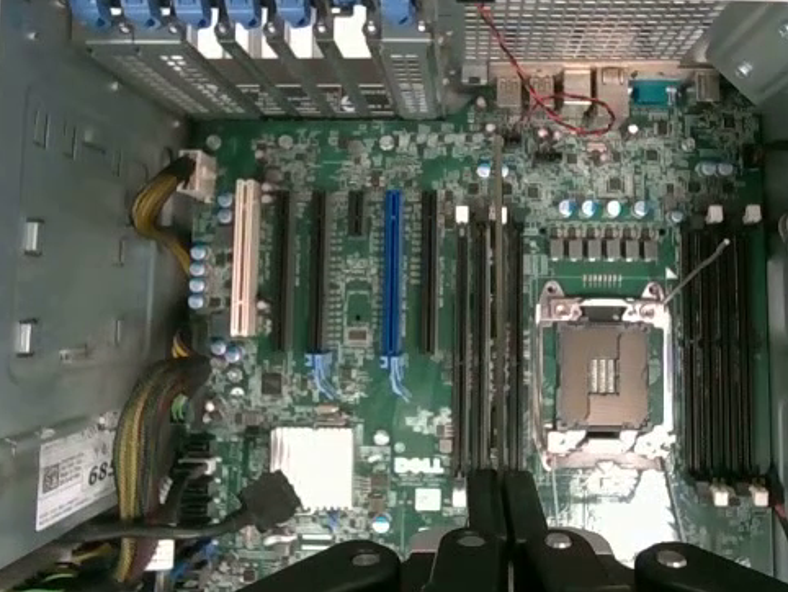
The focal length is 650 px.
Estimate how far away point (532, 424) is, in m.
0.35
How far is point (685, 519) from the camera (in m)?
0.34
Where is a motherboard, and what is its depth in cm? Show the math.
Location: (430, 300)
Edge pixels: (209, 352), (765, 316)
Span in pixels = √((765 − 209)² + (352 − 316)²) = 557 px
Real span ≈ 30.7 cm
Depth = focal length × real span ÷ span in pixels = 650 × 30.7 ÷ 557 = 35.8 cm
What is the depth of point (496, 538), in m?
0.11
